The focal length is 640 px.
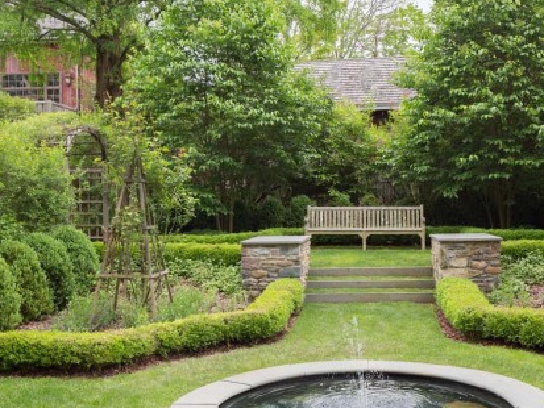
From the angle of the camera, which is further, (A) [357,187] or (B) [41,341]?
(A) [357,187]

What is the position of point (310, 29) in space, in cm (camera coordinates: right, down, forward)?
(119, -525, 1966)

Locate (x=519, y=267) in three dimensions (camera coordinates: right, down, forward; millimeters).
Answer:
(4324, 1110, 10818)

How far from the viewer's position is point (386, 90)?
20273 mm

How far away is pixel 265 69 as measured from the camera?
49.7ft

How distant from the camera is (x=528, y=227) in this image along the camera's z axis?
1544 centimetres

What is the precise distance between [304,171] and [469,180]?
4.36 metres

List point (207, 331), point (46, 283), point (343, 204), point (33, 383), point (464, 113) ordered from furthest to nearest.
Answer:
point (343, 204)
point (464, 113)
point (46, 283)
point (207, 331)
point (33, 383)

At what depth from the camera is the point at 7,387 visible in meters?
5.73

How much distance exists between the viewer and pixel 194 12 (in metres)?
15.3

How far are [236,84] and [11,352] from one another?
951 cm

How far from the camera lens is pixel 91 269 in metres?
10.2

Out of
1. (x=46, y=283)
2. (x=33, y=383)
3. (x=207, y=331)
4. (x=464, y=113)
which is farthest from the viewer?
(x=464, y=113)

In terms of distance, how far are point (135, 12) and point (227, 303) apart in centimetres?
1072

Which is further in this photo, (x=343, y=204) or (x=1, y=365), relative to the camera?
(x=343, y=204)

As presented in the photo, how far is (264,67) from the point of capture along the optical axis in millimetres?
15124

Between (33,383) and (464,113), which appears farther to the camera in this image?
(464,113)

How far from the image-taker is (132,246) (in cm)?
833

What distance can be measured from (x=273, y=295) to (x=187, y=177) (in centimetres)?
458

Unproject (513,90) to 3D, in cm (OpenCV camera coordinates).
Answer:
(515, -243, 1348)

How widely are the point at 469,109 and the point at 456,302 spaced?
6.55m

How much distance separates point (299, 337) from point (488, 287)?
352 cm

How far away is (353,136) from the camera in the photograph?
661 inches
